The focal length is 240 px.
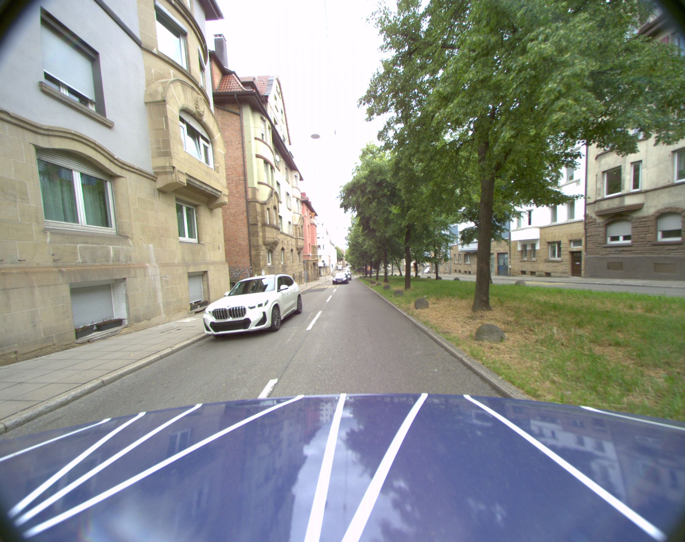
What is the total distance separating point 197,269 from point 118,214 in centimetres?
368

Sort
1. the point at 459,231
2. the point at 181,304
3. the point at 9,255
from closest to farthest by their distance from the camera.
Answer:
1. the point at 9,255
2. the point at 181,304
3. the point at 459,231

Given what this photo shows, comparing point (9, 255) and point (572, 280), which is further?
point (572, 280)

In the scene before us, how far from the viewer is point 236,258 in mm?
17859

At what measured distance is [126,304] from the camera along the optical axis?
699 cm

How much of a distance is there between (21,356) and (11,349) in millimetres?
226

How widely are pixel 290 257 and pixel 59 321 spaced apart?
71.3ft

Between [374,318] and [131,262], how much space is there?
798 cm

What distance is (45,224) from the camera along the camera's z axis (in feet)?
18.4

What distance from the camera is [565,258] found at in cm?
2040

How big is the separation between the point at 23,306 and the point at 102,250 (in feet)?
6.96

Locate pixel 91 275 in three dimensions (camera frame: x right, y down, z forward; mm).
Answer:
(-6401, 44, 6109)

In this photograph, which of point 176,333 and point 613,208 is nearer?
point 176,333

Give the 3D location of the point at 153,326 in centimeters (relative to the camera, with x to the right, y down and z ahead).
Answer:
(-626, 172, 791)

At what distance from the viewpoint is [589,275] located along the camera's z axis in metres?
18.3

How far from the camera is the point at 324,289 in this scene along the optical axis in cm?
2264

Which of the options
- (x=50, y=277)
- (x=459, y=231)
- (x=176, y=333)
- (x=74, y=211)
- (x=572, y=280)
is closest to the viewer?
(x=50, y=277)

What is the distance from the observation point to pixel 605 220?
17.1 meters

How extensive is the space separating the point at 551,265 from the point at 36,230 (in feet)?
99.8

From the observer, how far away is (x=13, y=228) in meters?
4.75

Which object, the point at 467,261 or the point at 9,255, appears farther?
the point at 467,261

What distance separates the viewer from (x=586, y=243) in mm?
18562

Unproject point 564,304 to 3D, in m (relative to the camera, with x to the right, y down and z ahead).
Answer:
(6.94, 0.98, 7.58)
